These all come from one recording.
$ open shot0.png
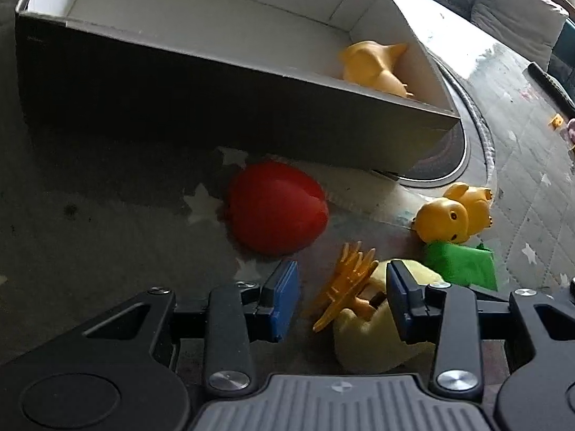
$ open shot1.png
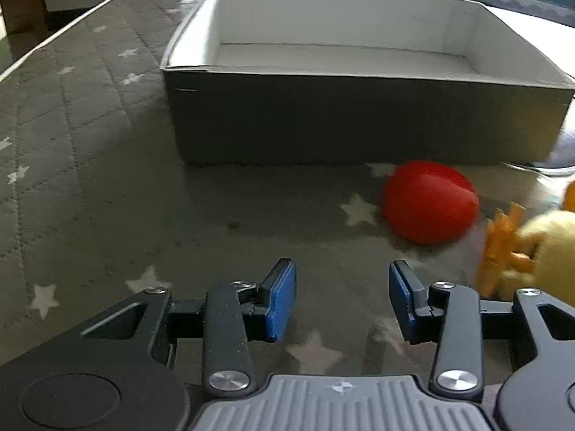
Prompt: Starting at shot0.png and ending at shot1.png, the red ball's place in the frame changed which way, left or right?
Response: Right

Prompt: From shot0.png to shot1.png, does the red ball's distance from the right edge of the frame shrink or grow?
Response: Shrink

